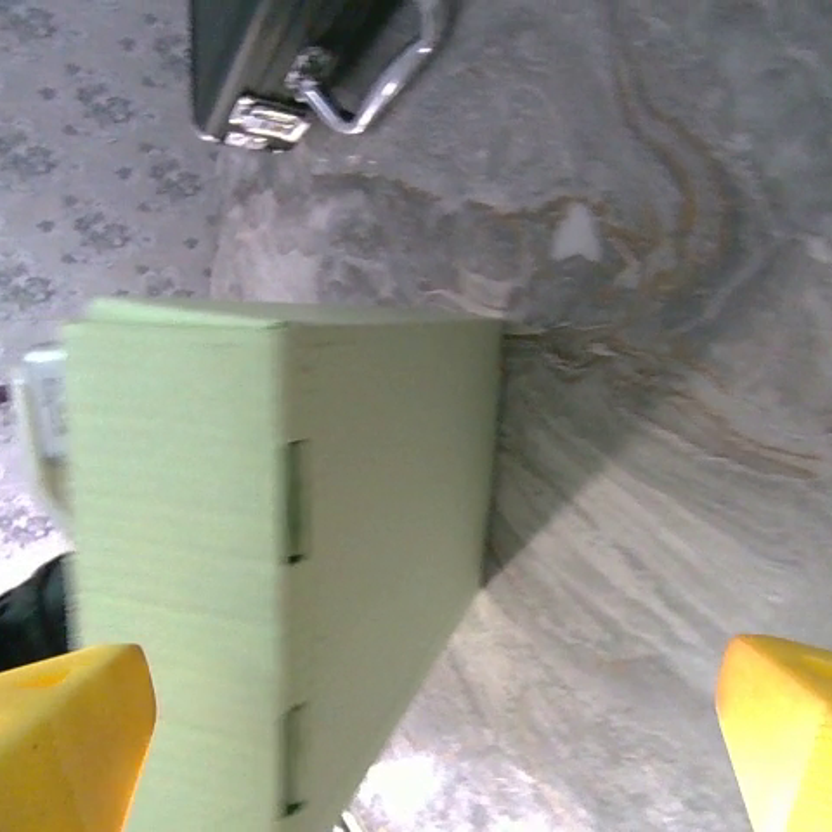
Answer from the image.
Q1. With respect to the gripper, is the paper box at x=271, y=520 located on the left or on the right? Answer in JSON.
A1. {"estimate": "left"}

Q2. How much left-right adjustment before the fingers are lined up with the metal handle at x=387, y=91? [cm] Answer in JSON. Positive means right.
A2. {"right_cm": -1.9}

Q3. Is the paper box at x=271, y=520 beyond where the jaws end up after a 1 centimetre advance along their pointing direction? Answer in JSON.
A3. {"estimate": true}

